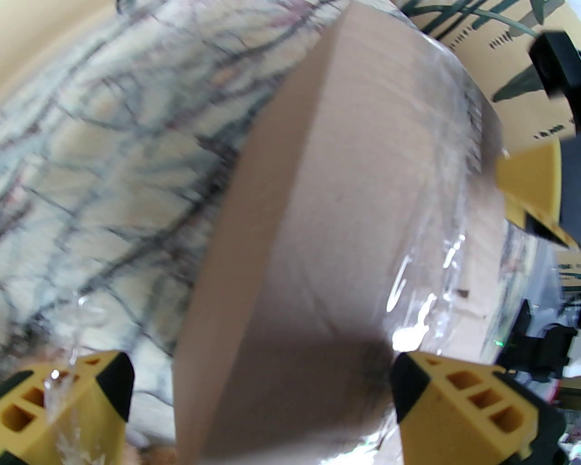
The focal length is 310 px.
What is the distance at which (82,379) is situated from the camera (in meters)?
0.065

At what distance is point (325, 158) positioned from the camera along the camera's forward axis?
0.302ft

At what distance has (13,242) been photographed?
0.202 meters

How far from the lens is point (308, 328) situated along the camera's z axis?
0.285 ft

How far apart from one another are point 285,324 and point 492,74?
1.886 ft

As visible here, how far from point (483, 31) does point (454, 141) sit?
46.6 centimetres

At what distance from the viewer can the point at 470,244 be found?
0.343 feet

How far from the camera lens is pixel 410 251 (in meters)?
0.097

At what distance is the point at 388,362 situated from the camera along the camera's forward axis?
0.093 m

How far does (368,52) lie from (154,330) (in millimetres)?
242

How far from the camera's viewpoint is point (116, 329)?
0.723ft

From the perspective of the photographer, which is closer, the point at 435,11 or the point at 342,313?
the point at 342,313

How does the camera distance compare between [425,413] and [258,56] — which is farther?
[258,56]

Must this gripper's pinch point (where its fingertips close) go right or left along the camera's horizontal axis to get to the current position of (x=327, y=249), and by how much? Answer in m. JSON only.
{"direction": "right", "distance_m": 0.024}

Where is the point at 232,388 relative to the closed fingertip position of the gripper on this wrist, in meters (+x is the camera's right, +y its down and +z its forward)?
(-0.004, 0.003, -0.012)

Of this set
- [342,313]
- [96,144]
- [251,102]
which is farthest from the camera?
[251,102]

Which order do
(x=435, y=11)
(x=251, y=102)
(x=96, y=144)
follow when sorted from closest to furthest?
(x=96, y=144) → (x=251, y=102) → (x=435, y=11)

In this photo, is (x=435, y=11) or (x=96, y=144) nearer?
(x=96, y=144)

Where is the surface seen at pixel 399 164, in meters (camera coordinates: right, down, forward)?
(0.048, -0.021, 0.098)

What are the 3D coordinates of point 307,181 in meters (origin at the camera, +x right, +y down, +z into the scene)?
(0.013, -0.012, 0.090)

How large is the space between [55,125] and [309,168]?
26.2cm

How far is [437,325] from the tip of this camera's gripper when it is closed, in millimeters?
75

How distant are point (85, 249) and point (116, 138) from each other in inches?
3.98

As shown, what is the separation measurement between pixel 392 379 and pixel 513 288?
0.468 m

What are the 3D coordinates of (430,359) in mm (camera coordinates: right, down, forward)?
(53, 43, 77)

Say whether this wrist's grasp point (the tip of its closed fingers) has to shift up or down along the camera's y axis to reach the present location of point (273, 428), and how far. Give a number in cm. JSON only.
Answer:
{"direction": "down", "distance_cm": 2.1}

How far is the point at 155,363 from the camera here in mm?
225
